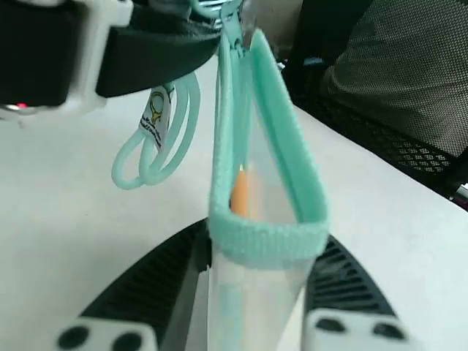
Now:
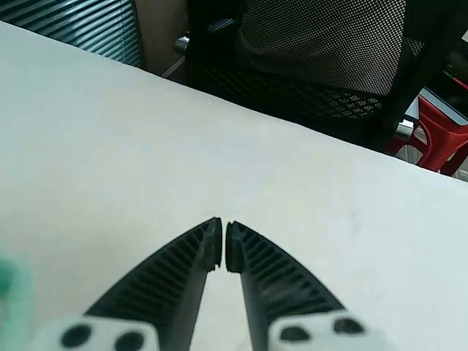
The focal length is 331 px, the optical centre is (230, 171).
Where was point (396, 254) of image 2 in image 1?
[429, 261]
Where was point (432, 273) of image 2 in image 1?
[458, 283]
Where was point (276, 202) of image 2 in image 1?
[332, 195]
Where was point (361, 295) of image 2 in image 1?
[394, 281]
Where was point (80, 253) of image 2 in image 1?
[175, 189]
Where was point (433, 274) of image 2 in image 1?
[459, 284]
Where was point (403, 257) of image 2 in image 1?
[435, 264]
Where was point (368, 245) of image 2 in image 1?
[406, 247]
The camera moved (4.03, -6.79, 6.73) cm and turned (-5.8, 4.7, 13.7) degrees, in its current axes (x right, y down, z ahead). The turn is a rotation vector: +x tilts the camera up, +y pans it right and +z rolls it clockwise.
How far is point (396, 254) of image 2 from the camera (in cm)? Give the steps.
Same point in image 1: (429, 261)
Lens distortion: small
Corrected for the turn = (429, 261) rotated by (5.8, -4.7, -13.7) degrees = (402, 180)
Shift in y = 180 - 254 = -74 px
Pixels from centre = 180 - 171 = 9 px
Depth = (focal length * move down - pixels from centre * move ahead) / shift = (331 * (-6.79) - 9 * 6.73) / (-74) = (-2247.49 - 60.57) / (-74) = -2308.06 / (-74) = 31.2 cm
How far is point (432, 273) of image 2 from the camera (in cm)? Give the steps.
Same point in image 1: (458, 283)
Lens distortion: small
Corrected for the turn = (458, 283) rotated by (5.8, -4.7, -13.7) degrees = (431, 193)
Shift in y = 193 - 273 = -80 px
Pixels from centre = 193 - 171 = 22 px
Depth = (focal length * move down - pixels from centre * move ahead) / shift = (331 * (-6.79) - 22 * 6.73) / (-80) = (-2247.49 - 148.06) / (-80) = -2395.55 / (-80) = 29.9 cm
